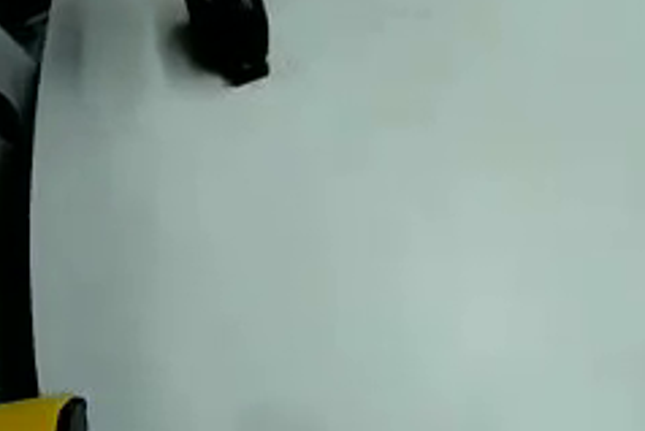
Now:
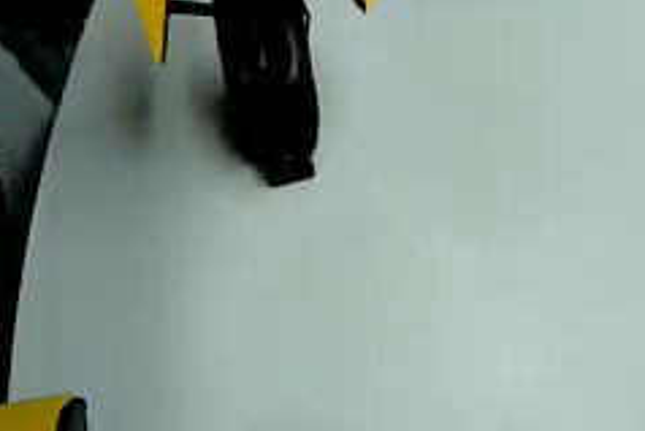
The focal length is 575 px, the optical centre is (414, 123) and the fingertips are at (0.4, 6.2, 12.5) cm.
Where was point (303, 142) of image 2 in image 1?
[258, 51]
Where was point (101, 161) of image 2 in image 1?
[81, 94]
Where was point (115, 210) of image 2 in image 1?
[98, 149]
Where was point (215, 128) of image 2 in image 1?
[180, 49]
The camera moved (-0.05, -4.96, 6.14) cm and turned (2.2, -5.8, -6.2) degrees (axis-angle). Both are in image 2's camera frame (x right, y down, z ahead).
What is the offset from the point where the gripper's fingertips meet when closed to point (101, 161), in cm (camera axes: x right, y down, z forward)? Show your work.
Match in image 1: (81, 94)
Lens distortion: too large to triangulate
Depth by eye: about 29.0 cm
Right of the camera: about -17.7 cm
Down from the camera: about 2.1 cm
Offset = (right, down, depth) - fingertips = (-17.7, 2.1, 29.0) - (0.4, 6.2, 12.5) = (-18.1, -4.1, 16.5) cm
Between the fingers? no
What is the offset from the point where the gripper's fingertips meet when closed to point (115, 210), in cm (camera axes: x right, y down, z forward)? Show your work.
Match in image 1: (98, 149)
Lens distortion: too large to triangulate
Depth by eye: about 26.2 cm
Right of the camera: about -15.2 cm
Down from the camera: about 4.4 cm
Offset = (right, down, depth) - fingertips = (-15.2, 4.4, 26.2) - (0.4, 6.2, 12.5) = (-15.6, -1.8, 13.7) cm
Between the fingers? no
